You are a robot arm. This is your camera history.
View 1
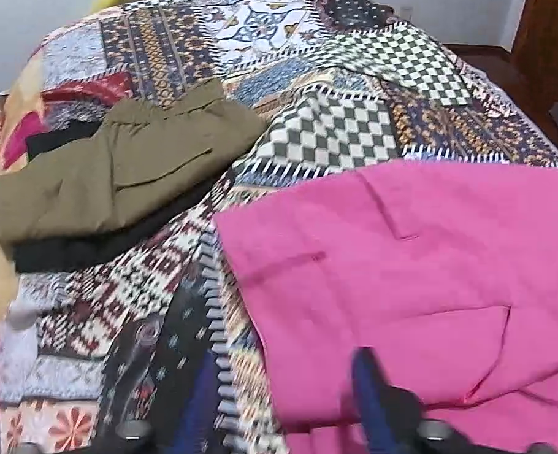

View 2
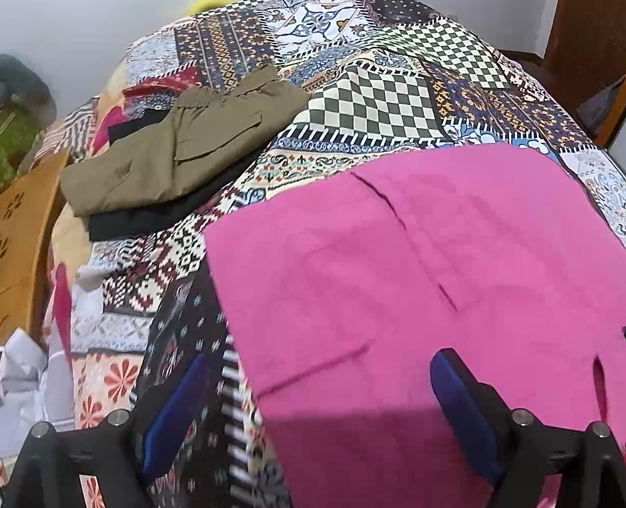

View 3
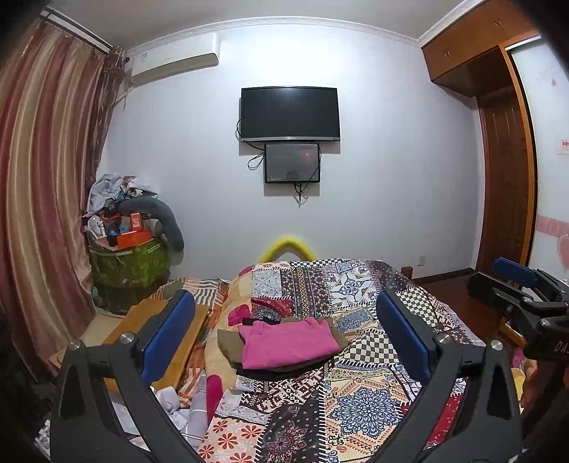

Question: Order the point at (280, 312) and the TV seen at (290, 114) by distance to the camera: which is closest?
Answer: The point at (280, 312).

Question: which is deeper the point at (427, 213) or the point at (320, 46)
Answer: The point at (427, 213).

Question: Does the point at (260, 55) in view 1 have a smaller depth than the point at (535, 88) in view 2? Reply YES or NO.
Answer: NO.

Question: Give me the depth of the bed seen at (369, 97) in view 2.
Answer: ~29.1 centimeters.

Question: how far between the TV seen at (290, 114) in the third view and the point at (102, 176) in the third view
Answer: ~165.9 centimeters.

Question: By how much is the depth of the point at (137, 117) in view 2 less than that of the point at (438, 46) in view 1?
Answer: 12.9 centimeters.

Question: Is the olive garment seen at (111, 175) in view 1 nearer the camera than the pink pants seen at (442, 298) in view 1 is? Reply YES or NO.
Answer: NO.

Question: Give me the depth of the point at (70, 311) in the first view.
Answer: ~30.2 centimeters.

